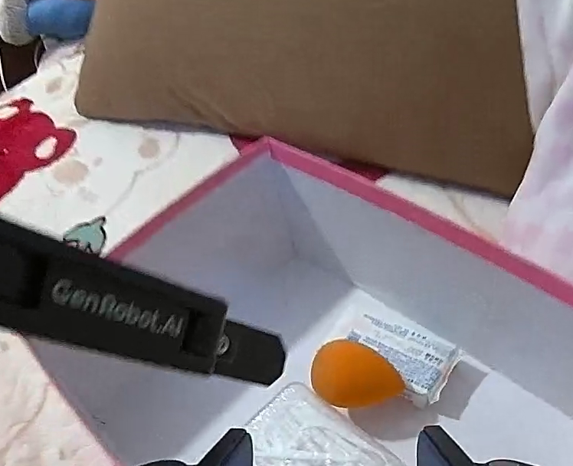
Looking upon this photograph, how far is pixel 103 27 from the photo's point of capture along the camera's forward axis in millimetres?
626

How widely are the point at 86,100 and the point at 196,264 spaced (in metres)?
0.396

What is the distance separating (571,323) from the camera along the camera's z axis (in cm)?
25.4

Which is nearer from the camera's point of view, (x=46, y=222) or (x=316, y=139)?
(x=316, y=139)

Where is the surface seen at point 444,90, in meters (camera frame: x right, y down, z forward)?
(0.110, -0.104, 0.390)

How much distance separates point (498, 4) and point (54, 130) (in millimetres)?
543

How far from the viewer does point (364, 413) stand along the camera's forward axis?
1.075ft

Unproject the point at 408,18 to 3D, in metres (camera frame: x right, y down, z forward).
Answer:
(0.084, -0.157, 0.387)

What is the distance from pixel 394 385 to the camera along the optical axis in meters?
0.311

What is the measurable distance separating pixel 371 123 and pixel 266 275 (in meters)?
0.146

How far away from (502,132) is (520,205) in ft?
0.276

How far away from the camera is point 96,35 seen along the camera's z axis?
63.6 centimetres

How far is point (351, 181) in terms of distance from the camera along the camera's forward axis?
0.330 m

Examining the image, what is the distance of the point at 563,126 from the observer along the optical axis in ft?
0.957

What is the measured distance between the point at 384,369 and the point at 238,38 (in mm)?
330

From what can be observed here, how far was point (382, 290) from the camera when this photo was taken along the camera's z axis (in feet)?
1.181

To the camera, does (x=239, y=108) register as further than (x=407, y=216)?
Yes

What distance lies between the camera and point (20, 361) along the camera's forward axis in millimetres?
416

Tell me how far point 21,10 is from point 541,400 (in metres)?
1.125

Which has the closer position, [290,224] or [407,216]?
[407,216]

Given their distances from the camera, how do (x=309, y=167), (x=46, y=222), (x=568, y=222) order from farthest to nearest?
(x=46, y=222) > (x=309, y=167) > (x=568, y=222)

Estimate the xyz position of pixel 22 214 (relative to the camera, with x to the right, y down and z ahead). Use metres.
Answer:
(-0.279, -0.027, 0.562)

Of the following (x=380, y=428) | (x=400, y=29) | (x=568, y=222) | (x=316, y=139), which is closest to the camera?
(x=568, y=222)
